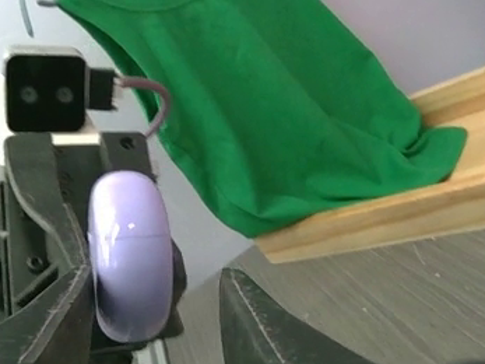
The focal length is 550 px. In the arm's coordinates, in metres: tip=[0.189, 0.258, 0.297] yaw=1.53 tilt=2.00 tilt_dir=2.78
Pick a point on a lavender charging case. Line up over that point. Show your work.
Lavender charging case: pixel (132, 245)
Going straight down, the gripper lands at: (154, 279)
Gap right in the image ≈ 0.003 m
Gap up in the image ≈ -0.006 m (as if seen from straight overhead; perspective puts the point's pixel above the landing spot)
Image right, in the arm's axes = (cos(yaw), sin(yaw)) = (cos(1.53), sin(1.53)) = (0.041, 0.999)
Image up, in the arm's axes = (-sin(yaw), cos(yaw)) = (-0.999, 0.041)
Move = gap right × image right + gap up × image up = 0.003 × (0.041, 0.999) + (-0.006) × (-0.999, 0.041) = (0.006, 0.003) m
Goal = tip + move = (0.189, 0.258) + (0.006, 0.003) = (0.195, 0.261) m
Length of the move = √(0.006² + 0.003²) = 0.007 m
Lined up before moving (within 0.02 m)? 0.007 < 0.02, so yes
